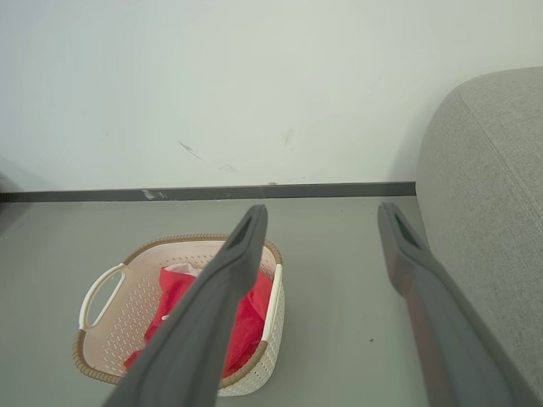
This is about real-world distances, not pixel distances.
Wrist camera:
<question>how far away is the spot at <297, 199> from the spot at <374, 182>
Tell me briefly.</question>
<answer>Roughly 0.212 m.</answer>
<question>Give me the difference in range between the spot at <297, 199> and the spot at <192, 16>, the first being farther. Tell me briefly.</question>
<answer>by 0.275 m</answer>
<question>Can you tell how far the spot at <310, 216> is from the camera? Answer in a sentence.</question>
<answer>It's roughly 0.712 m from the lens.</answer>
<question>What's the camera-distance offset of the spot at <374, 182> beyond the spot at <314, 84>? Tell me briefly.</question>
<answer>0.146 m farther.</answer>
